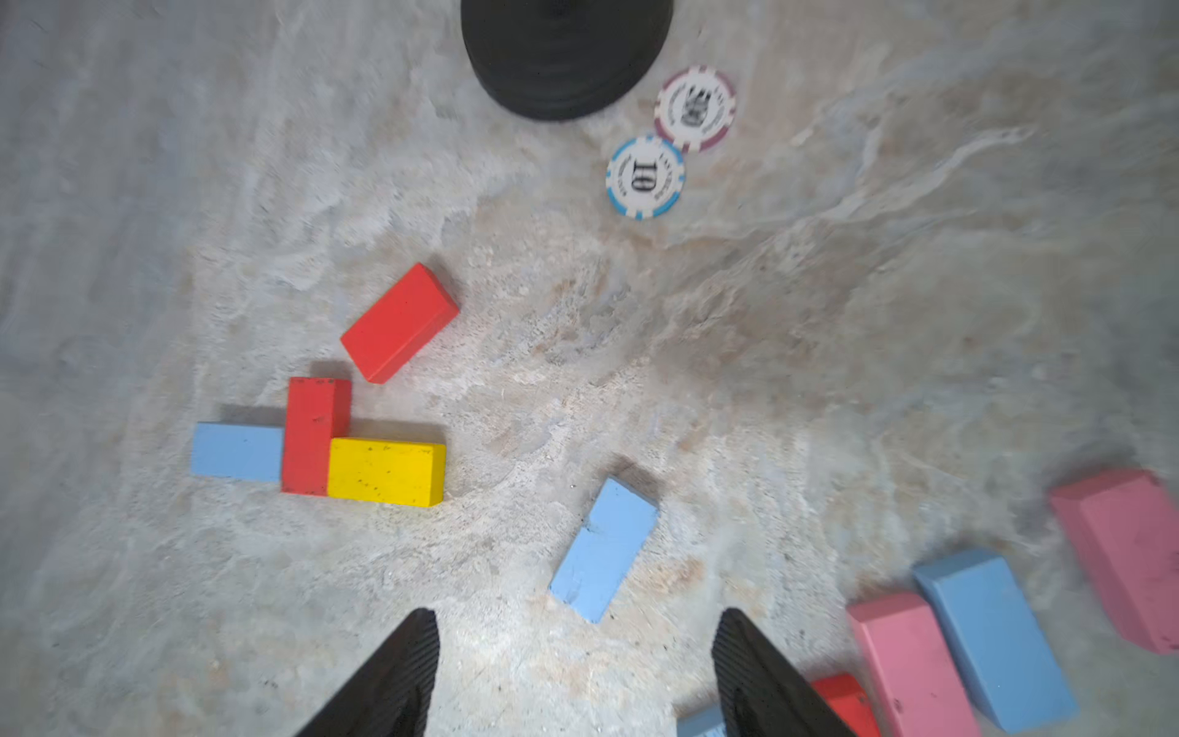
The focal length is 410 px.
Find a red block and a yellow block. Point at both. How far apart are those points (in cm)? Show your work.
Red block: pixel (415, 308), depth: about 21.9 cm
Yellow block: pixel (387, 471), depth: about 21.7 cm
Gap in the image plane: about 8.1 cm
Depth gap = 21.9 - 21.7 = 0.2 cm
Distance = sqrt(gap in the image plane^2 + depth gap^2) = sqrt(8.1^2 + 0.2^2) = 8.1 cm
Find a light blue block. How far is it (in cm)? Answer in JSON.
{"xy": [235, 451], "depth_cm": 23.6}
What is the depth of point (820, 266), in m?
0.198
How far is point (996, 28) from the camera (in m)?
0.190
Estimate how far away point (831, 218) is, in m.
0.199
